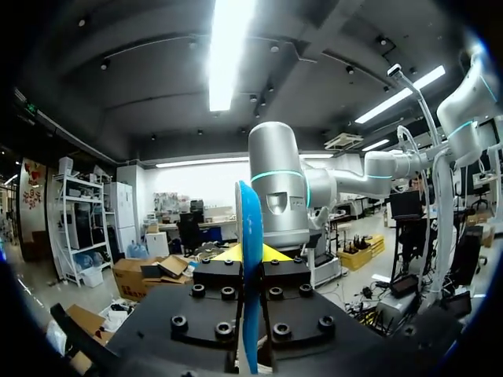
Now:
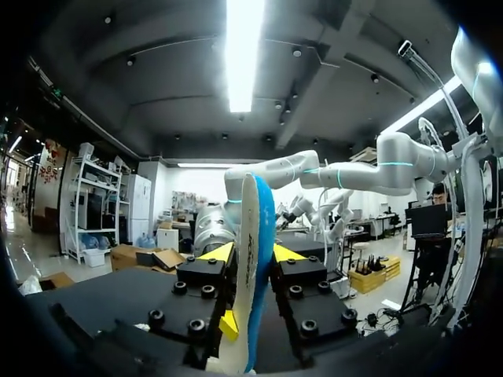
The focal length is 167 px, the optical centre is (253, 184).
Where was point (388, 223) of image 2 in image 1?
[367, 202]
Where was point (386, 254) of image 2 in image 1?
[369, 233]
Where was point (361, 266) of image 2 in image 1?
[348, 246]
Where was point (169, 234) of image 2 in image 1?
[158, 238]
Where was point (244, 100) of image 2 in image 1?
[224, 100]
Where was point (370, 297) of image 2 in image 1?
[361, 273]
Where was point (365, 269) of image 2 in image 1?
[352, 248]
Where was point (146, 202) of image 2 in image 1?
[130, 208]
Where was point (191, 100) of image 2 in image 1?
[166, 99]
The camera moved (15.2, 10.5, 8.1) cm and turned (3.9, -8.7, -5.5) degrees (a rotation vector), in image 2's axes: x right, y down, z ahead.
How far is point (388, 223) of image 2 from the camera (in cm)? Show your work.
In image 1: (367, 202)
Lens distortion: too large to triangulate
Depth by eye ≈ 458.4 cm
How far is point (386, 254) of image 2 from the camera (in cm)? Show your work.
In image 1: (369, 233)
Lens distortion: too large to triangulate
Depth by eye ≈ 254.8 cm
